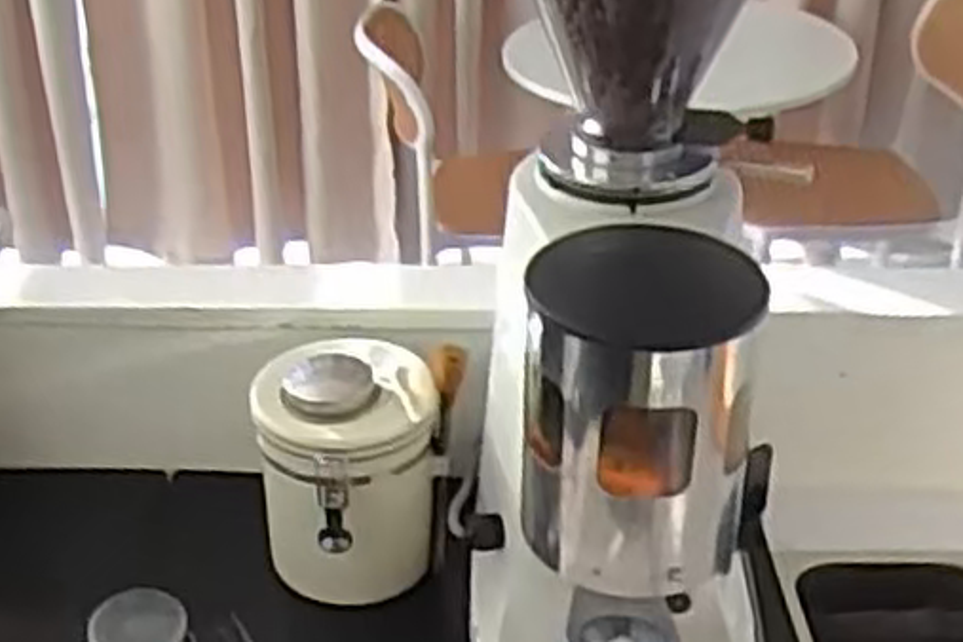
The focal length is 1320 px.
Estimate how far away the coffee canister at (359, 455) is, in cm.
90.6
